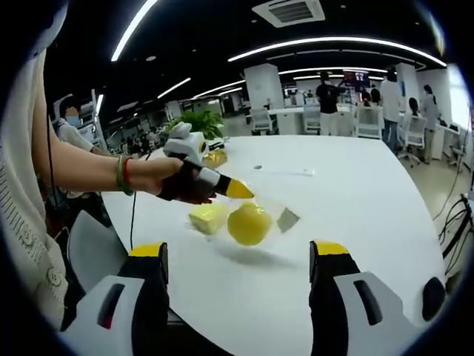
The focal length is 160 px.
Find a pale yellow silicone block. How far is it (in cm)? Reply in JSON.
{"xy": [208, 218], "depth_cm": 38.1}
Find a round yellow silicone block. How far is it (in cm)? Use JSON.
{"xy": [249, 222], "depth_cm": 25.4}
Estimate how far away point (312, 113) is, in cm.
279.6
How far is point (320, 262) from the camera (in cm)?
7.1
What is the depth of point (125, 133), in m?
4.506
